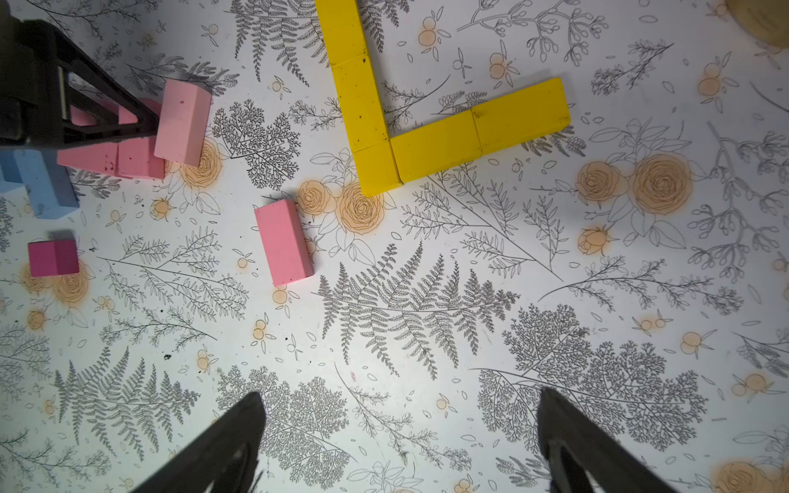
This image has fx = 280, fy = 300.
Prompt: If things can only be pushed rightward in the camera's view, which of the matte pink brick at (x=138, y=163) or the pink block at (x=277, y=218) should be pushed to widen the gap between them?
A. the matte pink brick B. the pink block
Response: B

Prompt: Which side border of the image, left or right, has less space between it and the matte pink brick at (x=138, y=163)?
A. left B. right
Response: A

